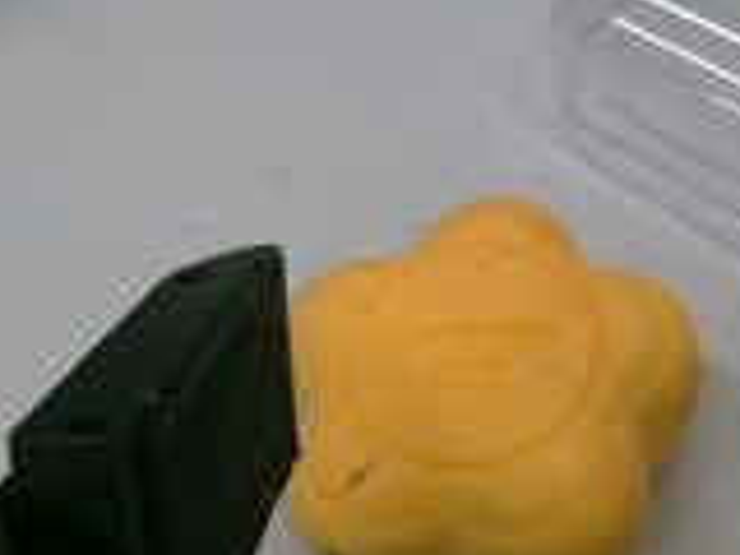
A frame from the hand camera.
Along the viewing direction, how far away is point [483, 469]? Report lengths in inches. about 5.2in
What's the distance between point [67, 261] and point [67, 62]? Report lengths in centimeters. about 6.5cm
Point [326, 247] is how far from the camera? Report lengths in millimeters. about 206mm
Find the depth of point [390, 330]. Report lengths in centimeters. about 14.6cm
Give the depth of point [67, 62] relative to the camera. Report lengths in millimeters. about 260mm
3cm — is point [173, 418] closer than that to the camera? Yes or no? no
